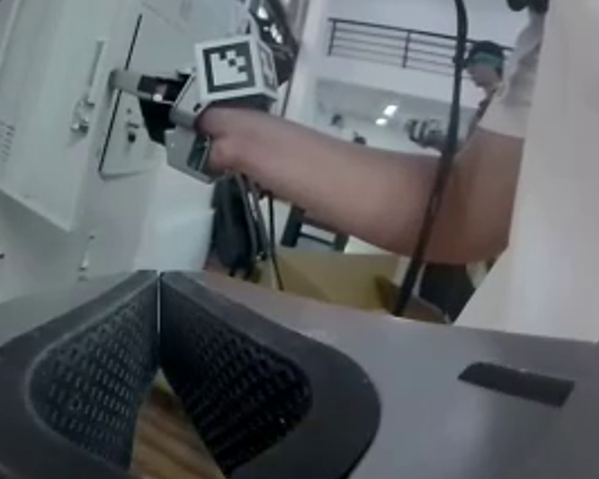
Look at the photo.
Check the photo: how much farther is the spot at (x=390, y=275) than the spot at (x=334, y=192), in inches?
~61.4 in
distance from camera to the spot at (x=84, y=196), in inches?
~16.2 in
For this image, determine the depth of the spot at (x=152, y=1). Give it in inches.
~25.6 in
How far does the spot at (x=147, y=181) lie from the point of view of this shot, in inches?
~38.4 in
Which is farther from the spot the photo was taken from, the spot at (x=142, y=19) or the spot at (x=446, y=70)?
The spot at (x=446, y=70)
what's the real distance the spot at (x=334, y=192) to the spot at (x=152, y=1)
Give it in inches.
~27.8 in
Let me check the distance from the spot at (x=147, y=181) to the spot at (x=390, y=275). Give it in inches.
~53.7 in
